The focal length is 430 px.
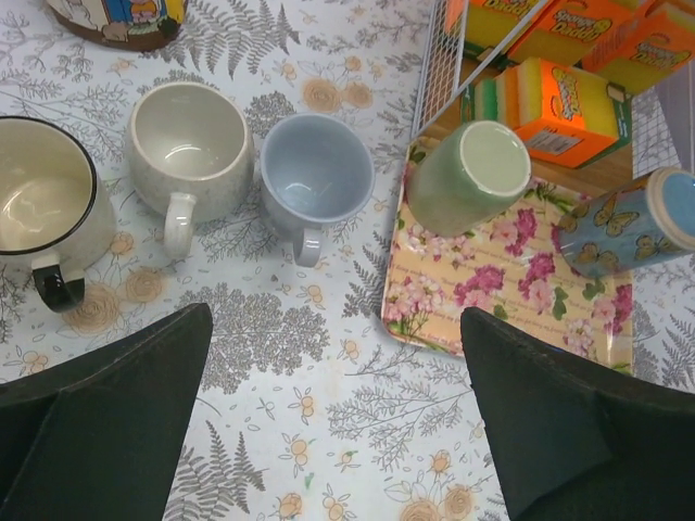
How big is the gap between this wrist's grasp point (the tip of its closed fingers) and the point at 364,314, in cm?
24.6

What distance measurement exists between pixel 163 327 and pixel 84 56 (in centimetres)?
36.4

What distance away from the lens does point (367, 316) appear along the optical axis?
0.394 m

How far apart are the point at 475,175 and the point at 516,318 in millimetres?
170

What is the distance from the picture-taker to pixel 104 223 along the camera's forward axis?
0.301 m

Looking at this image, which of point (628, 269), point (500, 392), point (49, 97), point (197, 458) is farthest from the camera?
point (628, 269)

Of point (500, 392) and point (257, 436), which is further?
point (257, 436)

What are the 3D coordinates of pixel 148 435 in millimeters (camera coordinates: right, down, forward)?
(-46, 42, 103)

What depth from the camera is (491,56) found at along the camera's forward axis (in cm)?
33.7

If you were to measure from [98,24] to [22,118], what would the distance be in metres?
0.138

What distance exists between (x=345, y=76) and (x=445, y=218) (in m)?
0.186

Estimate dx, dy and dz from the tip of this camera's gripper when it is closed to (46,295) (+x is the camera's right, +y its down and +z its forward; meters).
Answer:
(-0.176, 0.001, 0.106)

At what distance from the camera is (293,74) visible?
1.402 feet

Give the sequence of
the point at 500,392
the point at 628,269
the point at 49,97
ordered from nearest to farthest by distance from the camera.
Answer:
the point at 500,392 < the point at 49,97 < the point at 628,269

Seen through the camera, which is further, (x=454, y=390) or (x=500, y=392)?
(x=454, y=390)

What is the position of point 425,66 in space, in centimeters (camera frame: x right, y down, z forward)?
(9.7, -22.2, 47.6)

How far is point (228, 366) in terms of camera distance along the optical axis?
1.142 feet

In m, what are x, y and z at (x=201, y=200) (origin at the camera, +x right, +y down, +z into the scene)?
(-0.098, -0.046, 0.302)

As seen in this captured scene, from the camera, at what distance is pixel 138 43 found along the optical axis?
37.3cm

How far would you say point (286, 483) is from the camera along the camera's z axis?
1.118 ft

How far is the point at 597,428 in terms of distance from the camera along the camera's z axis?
7.1cm

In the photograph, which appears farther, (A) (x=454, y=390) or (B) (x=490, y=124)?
(A) (x=454, y=390)

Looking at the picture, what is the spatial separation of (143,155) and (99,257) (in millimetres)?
104

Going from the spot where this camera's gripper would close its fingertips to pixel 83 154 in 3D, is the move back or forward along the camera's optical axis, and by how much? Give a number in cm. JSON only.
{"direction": "forward", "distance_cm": 11.8}

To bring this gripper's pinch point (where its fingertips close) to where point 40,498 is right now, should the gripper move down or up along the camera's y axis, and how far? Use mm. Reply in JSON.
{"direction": "down", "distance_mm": 20}

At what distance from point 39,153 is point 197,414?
8.68 inches

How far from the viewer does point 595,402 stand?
72 millimetres
